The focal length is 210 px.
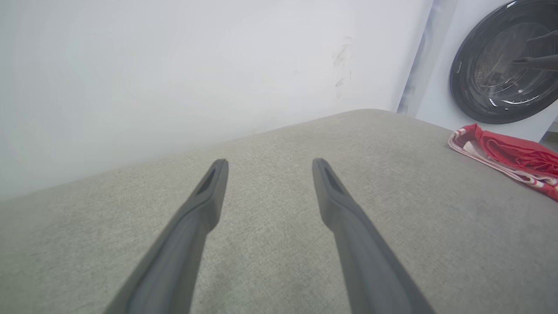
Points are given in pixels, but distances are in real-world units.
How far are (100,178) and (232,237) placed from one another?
213mm

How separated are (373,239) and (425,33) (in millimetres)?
1155

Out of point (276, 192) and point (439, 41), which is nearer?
point (276, 192)

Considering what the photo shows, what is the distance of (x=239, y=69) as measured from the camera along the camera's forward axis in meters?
0.51

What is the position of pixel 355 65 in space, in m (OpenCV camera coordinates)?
(0.276, -0.298, 0.759)

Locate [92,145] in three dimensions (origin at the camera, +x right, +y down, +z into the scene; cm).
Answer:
(-36.0, -0.5, 40.2)

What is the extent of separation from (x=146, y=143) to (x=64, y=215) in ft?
0.91

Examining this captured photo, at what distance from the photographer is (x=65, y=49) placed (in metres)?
0.33

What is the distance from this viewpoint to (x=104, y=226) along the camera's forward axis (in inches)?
7.47

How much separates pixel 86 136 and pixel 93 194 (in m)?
0.23

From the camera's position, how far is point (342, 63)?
2.346 feet

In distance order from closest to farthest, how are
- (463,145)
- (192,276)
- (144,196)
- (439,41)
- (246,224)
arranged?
(192,276)
(246,224)
(144,196)
(463,145)
(439,41)

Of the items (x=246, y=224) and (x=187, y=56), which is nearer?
(x=246, y=224)

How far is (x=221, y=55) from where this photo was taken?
0.48 meters

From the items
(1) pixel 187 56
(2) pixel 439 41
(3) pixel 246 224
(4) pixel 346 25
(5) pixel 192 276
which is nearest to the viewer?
(5) pixel 192 276

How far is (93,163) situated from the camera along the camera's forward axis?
41.4 cm

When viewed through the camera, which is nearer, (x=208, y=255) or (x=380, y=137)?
(x=208, y=255)

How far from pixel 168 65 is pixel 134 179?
0.26 metres

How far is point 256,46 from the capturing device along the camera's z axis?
515 mm

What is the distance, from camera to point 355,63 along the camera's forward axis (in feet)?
2.47

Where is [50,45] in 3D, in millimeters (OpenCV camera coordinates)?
(-358, -163, 313)

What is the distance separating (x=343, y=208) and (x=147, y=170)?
11.35 inches

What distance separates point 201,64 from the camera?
460mm
